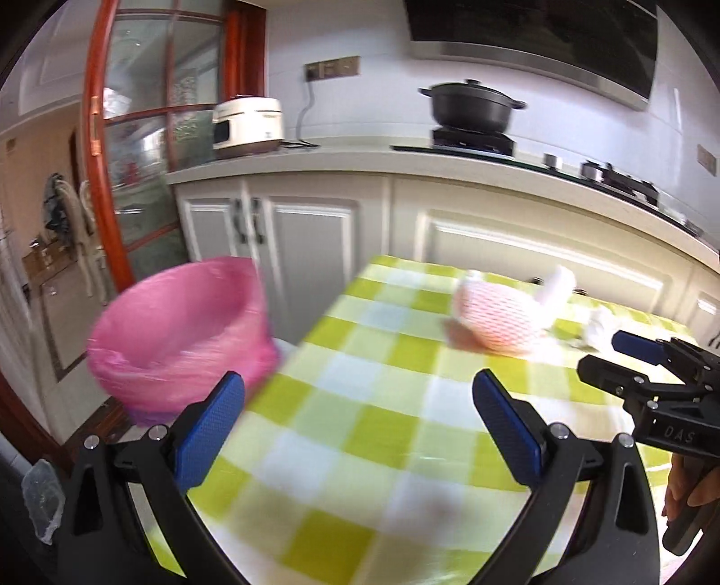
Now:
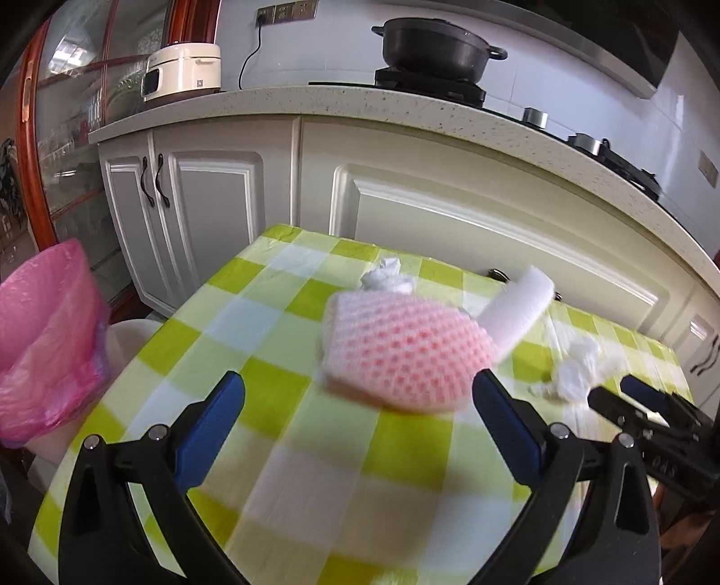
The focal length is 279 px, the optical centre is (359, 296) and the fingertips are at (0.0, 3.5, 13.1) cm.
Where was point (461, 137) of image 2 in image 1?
[505, 186]
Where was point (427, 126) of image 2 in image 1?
[482, 181]
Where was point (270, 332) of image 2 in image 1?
[405, 320]
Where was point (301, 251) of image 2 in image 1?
[405, 272]
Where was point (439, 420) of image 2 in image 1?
[519, 359]
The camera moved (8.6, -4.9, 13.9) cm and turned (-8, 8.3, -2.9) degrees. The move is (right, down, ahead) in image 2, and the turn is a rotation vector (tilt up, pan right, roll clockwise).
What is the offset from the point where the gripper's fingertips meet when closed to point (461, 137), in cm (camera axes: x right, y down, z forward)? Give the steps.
Match in image 1: (505, 186)
Lens distortion: too large to triangulate
Estimated depth ≈ 25.6 cm
Right of the camera ≈ 11.2 cm
Down from the camera ≈ -17.5 cm
Offset = (right, down, depth) − fingertips = (11.2, -17.5, 25.6) − (0.0, 3.5, 13.1) = (11.2, -21.0, 12.5) cm
Would closing now pinch that exact spot? no
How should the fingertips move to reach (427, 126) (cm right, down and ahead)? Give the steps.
Match in image 1: (482, 181)
Lens distortion: too large to triangulate
Estimated depth ≈ 26.0 cm
Right of the camera ≈ 7.5 cm
Down from the camera ≈ -18.8 cm
Offset = (right, down, depth) − fingertips = (7.5, -18.8, 26.0) − (0.0, 3.5, 13.1) = (7.5, -22.3, 12.9) cm
Would closing now pinch that exact spot? no
